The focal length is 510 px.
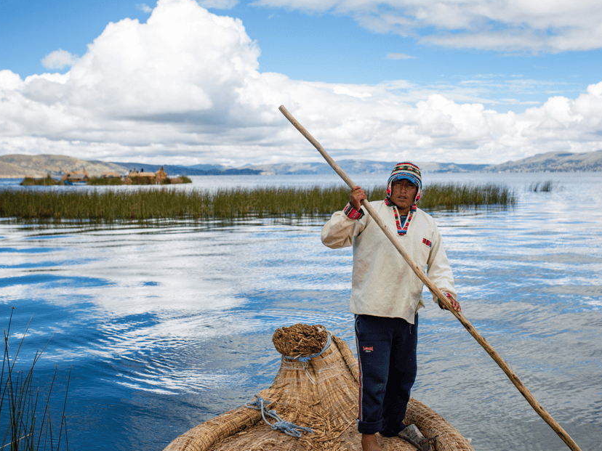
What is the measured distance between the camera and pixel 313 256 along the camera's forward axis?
13.3 metres

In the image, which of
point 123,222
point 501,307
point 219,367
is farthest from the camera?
point 123,222

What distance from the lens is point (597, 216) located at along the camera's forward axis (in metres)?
22.5

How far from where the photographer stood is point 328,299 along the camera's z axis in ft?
28.8

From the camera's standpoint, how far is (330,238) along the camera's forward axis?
3284mm

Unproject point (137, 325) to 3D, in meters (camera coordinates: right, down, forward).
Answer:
(-2.38, 1.47, 7.75)

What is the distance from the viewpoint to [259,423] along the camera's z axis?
3800 millimetres

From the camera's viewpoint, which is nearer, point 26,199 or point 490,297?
point 490,297

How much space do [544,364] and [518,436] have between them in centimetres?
167

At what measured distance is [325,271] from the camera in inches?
445

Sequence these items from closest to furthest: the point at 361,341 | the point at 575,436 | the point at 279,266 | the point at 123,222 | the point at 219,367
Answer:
the point at 361,341
the point at 575,436
the point at 219,367
the point at 279,266
the point at 123,222

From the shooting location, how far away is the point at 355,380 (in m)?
4.19

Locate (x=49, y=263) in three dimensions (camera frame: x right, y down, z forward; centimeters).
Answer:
(-599, 92, 1285)

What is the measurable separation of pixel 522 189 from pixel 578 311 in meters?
51.4

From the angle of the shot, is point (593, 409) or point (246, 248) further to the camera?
point (246, 248)

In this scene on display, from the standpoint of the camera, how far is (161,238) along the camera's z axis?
16876mm

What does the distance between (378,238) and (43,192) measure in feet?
106

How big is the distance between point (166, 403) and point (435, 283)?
10.6ft

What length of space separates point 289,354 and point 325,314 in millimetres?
3727

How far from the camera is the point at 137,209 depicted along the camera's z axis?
2299 cm

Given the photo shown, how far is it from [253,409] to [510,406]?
2.63 metres

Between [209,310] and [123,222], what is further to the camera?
[123,222]

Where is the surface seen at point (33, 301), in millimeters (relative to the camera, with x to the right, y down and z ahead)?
(-4586, 1317, 9307)
